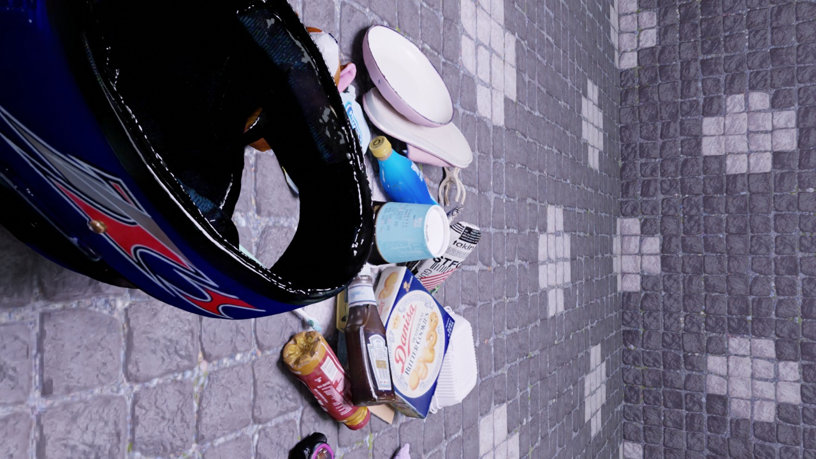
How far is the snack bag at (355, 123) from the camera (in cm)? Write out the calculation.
Edge pixels: (362, 108), (296, 194)
Actual size ≈ 15.0 cm
Size in the image = √((362 − 296)² + (194 − 108)²) = 108 px
Focal length ≈ 580 px
Distance = focal length × actual size ÷ size in the image = 580 × 15.0 ÷ 108 = 80.6 cm
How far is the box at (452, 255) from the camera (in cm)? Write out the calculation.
Edge pixels: (419, 280), (477, 226)
Actual size ≈ 13.1 cm
Size in the image = √((477 − 419)² + (280 − 226)²) = 79 px
Distance = focal length × actual size ÷ size in the image = 580 × 13.1 ÷ 79 = 96.2 cm
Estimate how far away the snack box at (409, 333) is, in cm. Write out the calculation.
Edge pixels: (402, 266), (425, 417)
Actual size ≈ 24.5 cm
Size in the image = √((425 − 402)² + (417 − 266)²) = 153 px
Distance = focal length × actual size ÷ size in the image = 580 × 24.5 ÷ 153 = 92.9 cm
